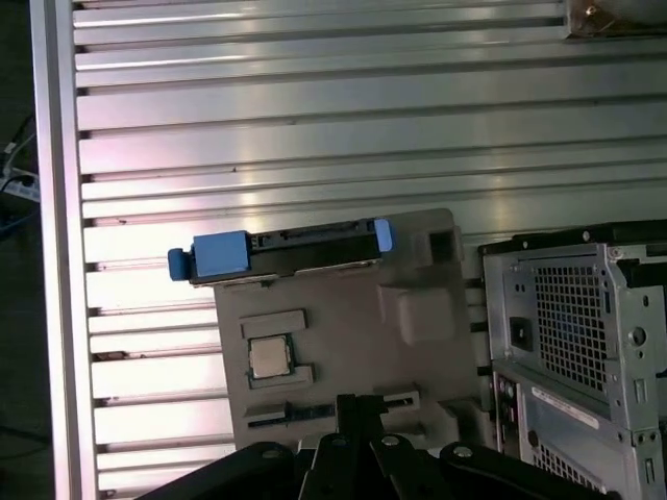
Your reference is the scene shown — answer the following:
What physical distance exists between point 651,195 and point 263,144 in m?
0.36

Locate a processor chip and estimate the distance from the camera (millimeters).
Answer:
[270, 358], 348 millimeters

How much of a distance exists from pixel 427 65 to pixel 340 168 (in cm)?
12.6

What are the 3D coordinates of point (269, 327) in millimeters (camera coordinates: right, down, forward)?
(-52, 62, 351)

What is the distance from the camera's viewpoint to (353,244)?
216 mm

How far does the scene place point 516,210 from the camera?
37.5 centimetres

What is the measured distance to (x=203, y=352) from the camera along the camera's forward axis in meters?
0.36

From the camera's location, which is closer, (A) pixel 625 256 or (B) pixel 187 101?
(A) pixel 625 256

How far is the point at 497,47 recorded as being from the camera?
38.1 cm

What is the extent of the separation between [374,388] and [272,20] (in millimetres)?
344

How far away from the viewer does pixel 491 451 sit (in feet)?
0.36

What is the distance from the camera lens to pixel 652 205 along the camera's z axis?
378mm

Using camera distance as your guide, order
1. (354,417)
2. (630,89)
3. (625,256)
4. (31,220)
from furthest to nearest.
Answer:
(31,220) → (630,89) → (625,256) → (354,417)

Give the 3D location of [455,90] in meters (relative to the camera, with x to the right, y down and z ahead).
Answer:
(0.115, -0.151, 0.378)

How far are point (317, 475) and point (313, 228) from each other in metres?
0.14

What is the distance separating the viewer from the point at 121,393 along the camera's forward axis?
1.185 ft

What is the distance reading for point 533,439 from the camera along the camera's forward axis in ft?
0.96

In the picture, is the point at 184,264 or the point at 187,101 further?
the point at 187,101
